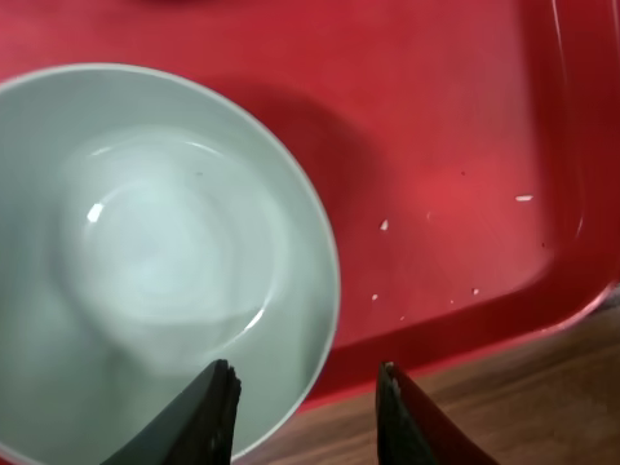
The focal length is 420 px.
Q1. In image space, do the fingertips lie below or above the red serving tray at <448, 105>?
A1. below

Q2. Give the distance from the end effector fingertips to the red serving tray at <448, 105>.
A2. 11.5 cm

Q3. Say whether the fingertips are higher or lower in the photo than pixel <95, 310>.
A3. lower

